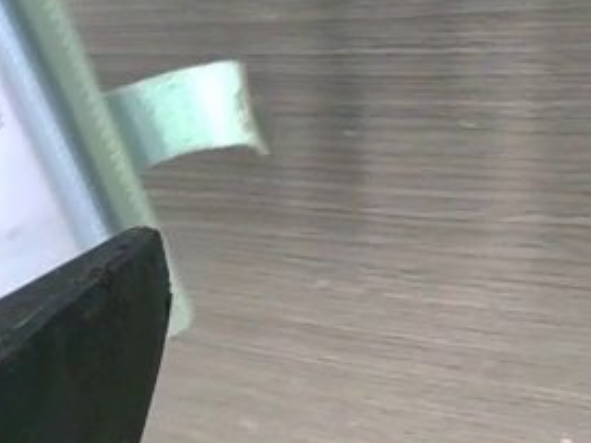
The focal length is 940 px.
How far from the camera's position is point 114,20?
381mm

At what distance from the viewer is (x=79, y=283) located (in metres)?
0.127

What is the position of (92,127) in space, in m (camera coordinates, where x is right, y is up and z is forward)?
(-0.046, 0.022, 0.225)

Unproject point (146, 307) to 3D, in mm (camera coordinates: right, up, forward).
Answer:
(-21, -12, 146)

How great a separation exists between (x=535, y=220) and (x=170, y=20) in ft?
0.538

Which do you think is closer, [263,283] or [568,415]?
[568,415]

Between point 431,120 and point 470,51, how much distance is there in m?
0.026

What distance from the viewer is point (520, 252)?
0.941ft

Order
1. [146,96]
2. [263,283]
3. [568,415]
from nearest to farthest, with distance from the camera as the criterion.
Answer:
[146,96] → [568,415] → [263,283]

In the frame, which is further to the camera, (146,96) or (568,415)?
(568,415)

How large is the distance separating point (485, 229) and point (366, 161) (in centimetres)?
4.9

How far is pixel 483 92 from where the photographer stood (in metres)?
0.290

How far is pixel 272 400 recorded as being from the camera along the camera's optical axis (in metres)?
0.347

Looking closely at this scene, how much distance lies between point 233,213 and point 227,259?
1.7cm

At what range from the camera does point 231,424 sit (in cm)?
35.9

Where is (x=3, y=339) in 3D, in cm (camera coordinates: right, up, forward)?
(-3.0, -1.2, 10.7)

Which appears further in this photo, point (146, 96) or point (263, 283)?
point (263, 283)

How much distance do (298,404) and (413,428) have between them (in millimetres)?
46

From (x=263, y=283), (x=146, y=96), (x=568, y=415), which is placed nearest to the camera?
(x=146, y=96)

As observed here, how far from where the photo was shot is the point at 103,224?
0.756ft

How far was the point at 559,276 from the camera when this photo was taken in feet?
0.918

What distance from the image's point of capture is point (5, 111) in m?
0.218

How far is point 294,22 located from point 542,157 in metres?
0.104
